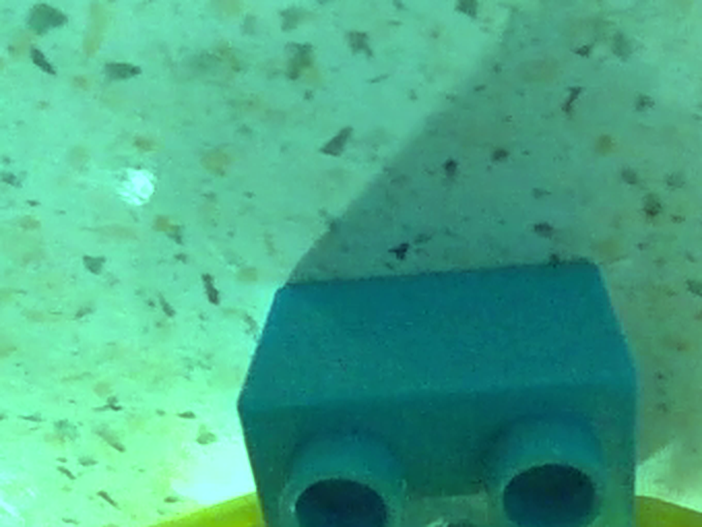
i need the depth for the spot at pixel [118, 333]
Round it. Approximately 9 cm
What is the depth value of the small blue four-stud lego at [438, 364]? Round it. Approximately 7 cm
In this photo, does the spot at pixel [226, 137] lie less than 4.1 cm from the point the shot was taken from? No
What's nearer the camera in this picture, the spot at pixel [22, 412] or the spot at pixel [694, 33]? The spot at pixel [694, 33]
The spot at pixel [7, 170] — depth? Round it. Approximately 8 cm
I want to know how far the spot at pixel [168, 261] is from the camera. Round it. Approximately 8 cm
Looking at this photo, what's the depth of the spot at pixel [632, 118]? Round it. Approximately 7 cm
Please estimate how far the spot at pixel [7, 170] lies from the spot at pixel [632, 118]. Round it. Approximately 6 cm
